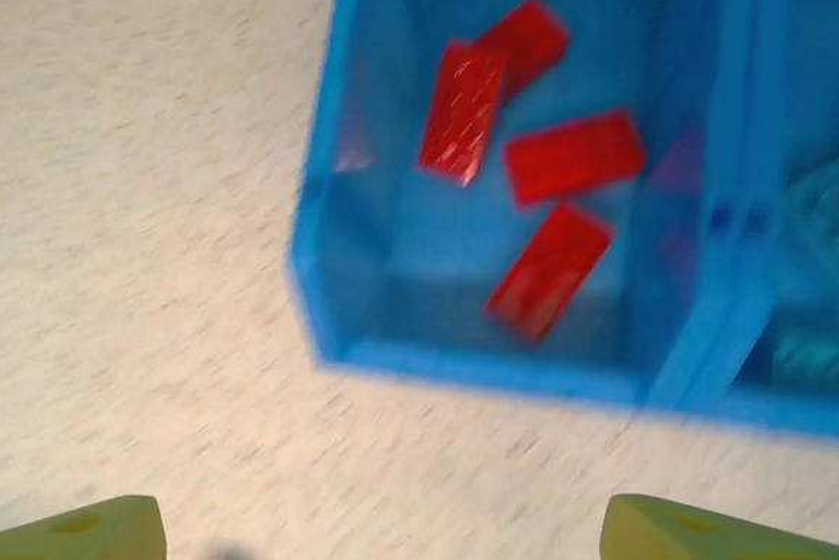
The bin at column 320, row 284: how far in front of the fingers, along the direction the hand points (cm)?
about 13.8 cm
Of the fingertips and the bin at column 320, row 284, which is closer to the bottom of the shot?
the fingertips
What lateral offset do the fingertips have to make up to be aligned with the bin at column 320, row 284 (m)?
0.023 m to the left
